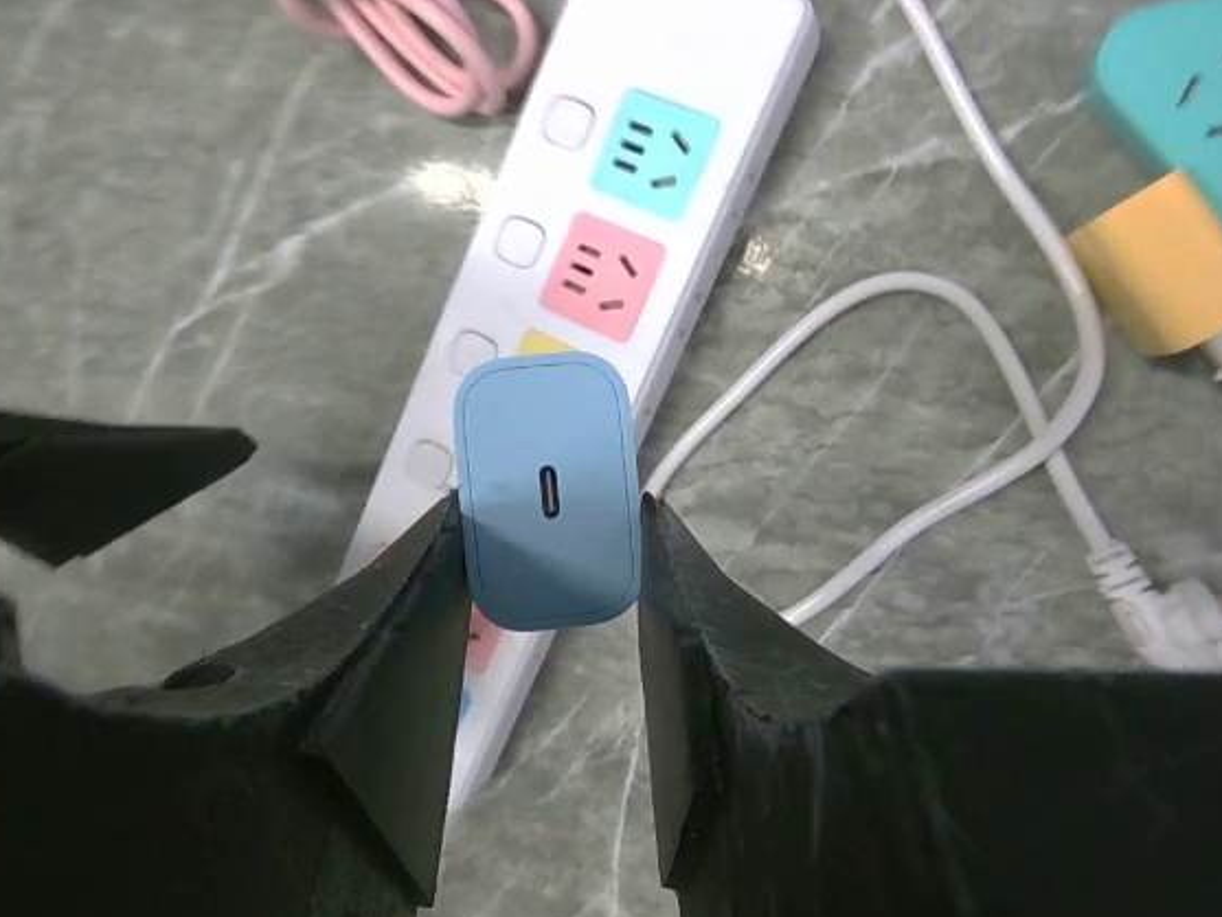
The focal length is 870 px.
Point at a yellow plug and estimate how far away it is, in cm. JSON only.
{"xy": [1161, 259], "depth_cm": 22.2}
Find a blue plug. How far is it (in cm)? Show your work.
Location: (547, 442)
Edges: (536, 355), (561, 626)
Apparent size = sqrt((561 - 536)**2 + (626 - 355)**2) = 272 px
True size ~ 4.3 cm
Depth = focal length * true size / apparent size = 870 * 4.3 / 272 = 13.8 cm
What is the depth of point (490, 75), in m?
0.291
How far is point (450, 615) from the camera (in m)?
0.129
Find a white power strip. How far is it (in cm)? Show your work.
Location: (659, 106)
Edges: (472, 244), (690, 331)
Apparent size = sqrt((690 - 472)**2 + (331 - 244)**2) = 235 px
True size ~ 8.0 cm
Depth = focal length * true size / apparent size = 870 * 8.0 / 235 = 29.6 cm
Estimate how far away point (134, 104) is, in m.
0.374
